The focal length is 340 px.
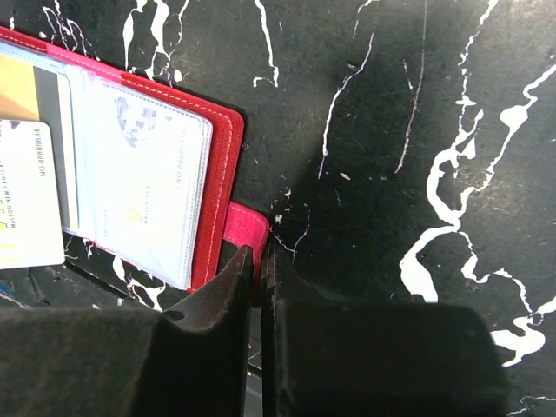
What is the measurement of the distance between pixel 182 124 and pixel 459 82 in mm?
100

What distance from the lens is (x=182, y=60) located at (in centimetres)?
13.6

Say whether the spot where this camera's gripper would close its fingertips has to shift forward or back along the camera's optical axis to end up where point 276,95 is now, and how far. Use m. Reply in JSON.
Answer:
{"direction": "back", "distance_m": 0.020}

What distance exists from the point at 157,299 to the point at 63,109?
0.116 meters

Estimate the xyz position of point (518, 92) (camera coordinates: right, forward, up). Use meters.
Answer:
(0.073, 0.103, 0.036)

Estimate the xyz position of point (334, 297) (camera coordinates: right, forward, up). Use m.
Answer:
(0.026, 0.161, -0.040)

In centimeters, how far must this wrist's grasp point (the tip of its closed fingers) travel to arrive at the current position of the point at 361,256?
4.4

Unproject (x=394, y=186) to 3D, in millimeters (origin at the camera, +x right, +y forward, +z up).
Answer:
(44, 128, 10)

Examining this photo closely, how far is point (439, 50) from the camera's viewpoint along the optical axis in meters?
0.105

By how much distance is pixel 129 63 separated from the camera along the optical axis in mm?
145

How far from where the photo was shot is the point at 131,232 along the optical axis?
17.5 centimetres

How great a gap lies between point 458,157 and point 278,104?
0.220 ft

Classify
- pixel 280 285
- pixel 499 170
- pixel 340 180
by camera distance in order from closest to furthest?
pixel 280 285
pixel 499 170
pixel 340 180

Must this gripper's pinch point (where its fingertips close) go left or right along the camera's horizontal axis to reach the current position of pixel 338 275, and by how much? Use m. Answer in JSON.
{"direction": "right", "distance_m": 0.035}

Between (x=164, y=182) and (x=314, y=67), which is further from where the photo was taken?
(x=164, y=182)

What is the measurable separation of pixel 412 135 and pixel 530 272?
6.8cm

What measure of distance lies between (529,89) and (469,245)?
56 mm

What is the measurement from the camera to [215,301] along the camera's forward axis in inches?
3.25

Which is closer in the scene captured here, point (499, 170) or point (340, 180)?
point (499, 170)

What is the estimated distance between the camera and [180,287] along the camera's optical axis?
0.179 m

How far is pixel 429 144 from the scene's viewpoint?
11.8cm

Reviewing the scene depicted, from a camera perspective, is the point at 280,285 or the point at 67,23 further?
the point at 67,23

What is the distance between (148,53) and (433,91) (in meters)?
0.111

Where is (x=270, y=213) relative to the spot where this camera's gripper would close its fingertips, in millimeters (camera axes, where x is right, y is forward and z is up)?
(5, 3, 16)

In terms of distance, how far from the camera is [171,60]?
0.138 metres

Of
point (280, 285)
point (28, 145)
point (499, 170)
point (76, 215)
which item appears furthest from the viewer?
point (76, 215)

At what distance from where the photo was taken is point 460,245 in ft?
0.424
